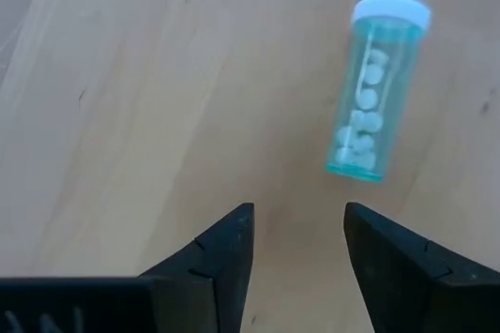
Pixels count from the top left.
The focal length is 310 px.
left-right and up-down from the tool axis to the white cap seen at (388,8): right by 3.2 centimetres, then up by 7.1 centimetres
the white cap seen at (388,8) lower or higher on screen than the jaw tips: higher
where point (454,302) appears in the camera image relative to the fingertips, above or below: below
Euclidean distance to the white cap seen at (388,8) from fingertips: 8.1 centimetres
